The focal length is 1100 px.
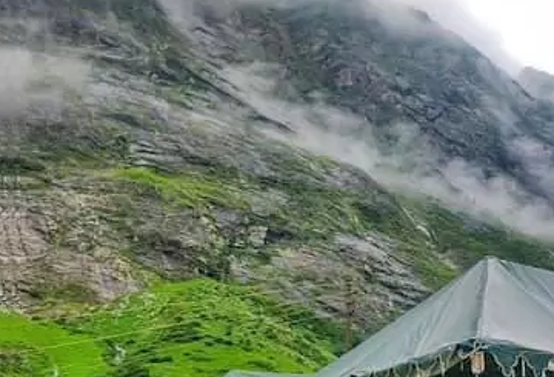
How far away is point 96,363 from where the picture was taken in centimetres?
6430

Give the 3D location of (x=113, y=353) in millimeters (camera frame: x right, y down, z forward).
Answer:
(-9881, 9920, 65093)

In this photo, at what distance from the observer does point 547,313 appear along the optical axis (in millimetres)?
15902

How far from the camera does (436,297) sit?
17.3 metres

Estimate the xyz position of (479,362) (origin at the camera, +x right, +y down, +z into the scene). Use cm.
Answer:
(250, 215, 1356)

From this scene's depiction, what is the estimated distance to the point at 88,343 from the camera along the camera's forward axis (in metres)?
68.4

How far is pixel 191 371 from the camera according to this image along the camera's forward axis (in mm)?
50559

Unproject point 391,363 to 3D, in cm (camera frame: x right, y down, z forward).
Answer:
(154, 236, 1466)

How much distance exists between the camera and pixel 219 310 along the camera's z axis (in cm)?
6849

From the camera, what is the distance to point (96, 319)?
73.9 m

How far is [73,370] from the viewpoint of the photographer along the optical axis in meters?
63.1

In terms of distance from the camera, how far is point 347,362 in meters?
17.7
